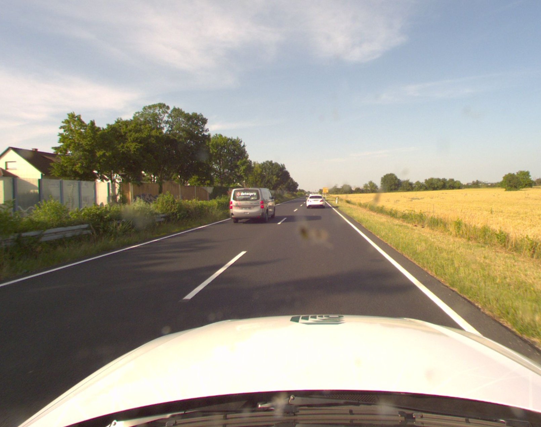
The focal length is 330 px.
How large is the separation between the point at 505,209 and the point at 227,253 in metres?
25.9

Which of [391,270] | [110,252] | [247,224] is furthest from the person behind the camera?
[247,224]

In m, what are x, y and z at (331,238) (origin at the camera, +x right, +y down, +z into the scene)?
(2.12, 0.82, 11.01)

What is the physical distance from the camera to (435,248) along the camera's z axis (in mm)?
8299

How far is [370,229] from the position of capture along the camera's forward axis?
13011 mm

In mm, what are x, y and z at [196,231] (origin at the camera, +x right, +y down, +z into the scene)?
(-3061, 736, 14484)

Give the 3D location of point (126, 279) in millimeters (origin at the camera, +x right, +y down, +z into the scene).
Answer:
(-2636, 1198, 6611)

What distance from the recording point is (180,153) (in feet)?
162

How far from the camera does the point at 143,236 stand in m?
12.6

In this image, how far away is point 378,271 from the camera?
19.9 ft

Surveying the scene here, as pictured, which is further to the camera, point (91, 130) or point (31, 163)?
point (31, 163)

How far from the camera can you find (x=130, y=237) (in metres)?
11.9

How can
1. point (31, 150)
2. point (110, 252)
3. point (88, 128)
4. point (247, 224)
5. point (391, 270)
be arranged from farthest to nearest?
point (31, 150), point (88, 128), point (247, 224), point (110, 252), point (391, 270)

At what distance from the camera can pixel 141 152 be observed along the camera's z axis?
40.7m

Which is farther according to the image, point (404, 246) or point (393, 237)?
point (393, 237)

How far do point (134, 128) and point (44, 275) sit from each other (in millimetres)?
40187

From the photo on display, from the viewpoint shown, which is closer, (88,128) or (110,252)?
(110,252)

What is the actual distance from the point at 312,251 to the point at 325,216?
12885mm

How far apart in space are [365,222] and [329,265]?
29.7 ft

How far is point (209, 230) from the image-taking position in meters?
14.6

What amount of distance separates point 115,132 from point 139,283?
4089cm

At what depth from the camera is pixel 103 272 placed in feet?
23.6

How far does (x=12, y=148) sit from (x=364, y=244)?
61255 mm
